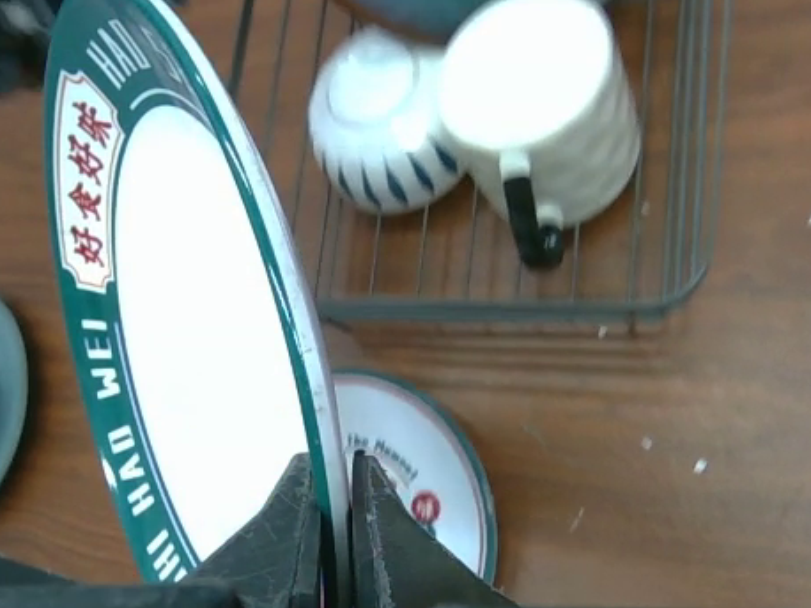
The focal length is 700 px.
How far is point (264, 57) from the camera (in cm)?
53.7
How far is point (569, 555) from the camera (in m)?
0.37
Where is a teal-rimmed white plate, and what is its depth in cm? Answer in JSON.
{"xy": [195, 339], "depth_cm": 21.4}
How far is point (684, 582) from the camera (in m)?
0.34
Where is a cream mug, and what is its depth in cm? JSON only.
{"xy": [537, 114], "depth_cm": 30.9}
